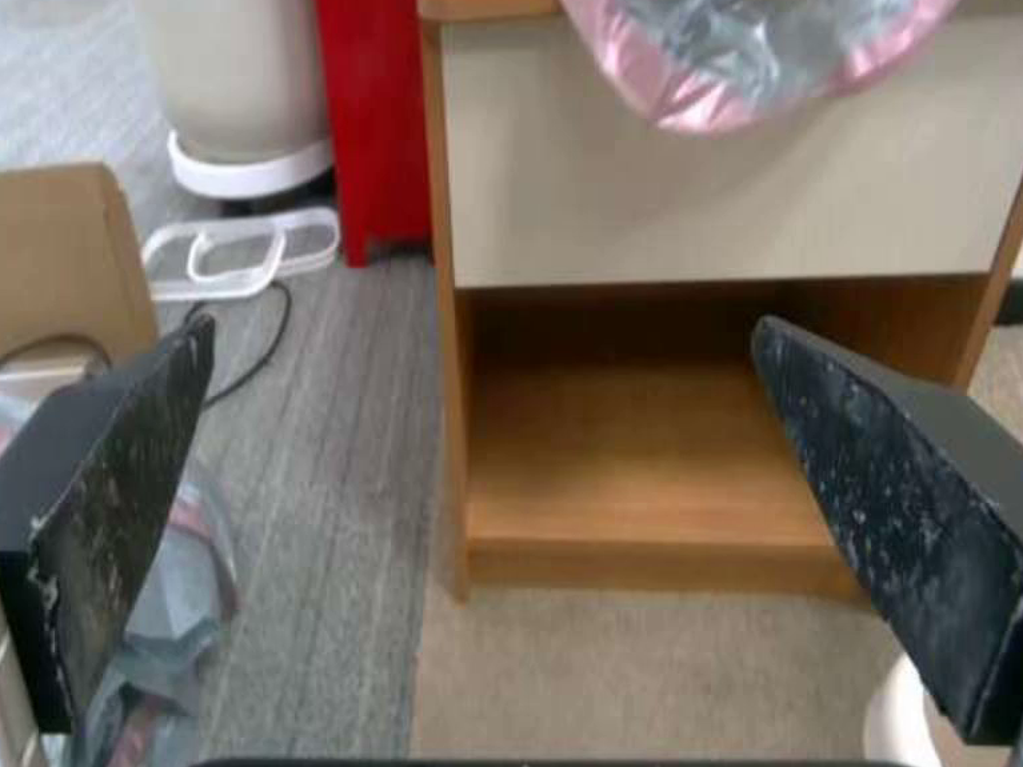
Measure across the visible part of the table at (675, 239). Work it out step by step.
Physical span ≈ 38.3 cm
Edges: (438, 236), (1021, 244)
Span in the image = √((1021 − 438)² + (244 − 236)²) = 583 px
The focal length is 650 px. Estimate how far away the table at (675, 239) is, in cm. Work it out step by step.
Distance = focal length × physical span / span in the image = 650 × 38.3 / 583 = 42.7 cm
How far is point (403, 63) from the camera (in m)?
0.911
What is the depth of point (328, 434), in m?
0.810
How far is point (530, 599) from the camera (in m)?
0.632
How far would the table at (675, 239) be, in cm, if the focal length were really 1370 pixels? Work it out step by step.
Distance = focal length × physical span / span in the image = 1370 × 38.3 / 583 = 90.0 cm
